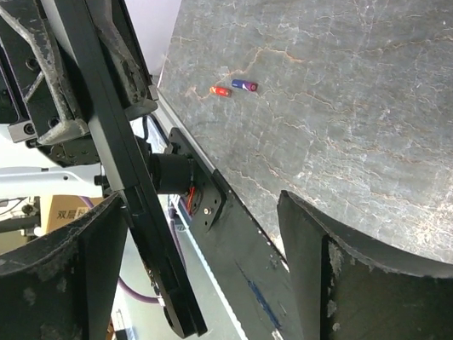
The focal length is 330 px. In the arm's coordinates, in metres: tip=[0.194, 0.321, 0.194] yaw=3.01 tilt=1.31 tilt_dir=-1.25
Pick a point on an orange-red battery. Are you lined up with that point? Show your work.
Orange-red battery: at (220, 91)
Spot straight below the gripper: (414, 201)
Gap right in the image ~ -0.241 m
Gap up in the image ~ 0.163 m
Image right, in the arm's axes = (cos(yaw), sin(yaw)) = (cos(3.01), sin(3.01)) = (-0.991, 0.131)
Image up, in the arm's axes = (-sin(yaw), cos(yaw)) = (-0.131, -0.991)
Move = gap right * image right + gap up * image up = -0.241 * (-0.991, 0.131) + 0.163 * (-0.131, -0.991) = (0.217, -0.193) m
Goal = tip + move = (0.194, 0.321) + (0.217, -0.193) = (0.411, 0.128) m
Length of the move = sqrt(0.217**2 + (-0.193)**2) = 0.290 m
Lined up (within 0.02 m)? 0.290 >= 0.02, so no
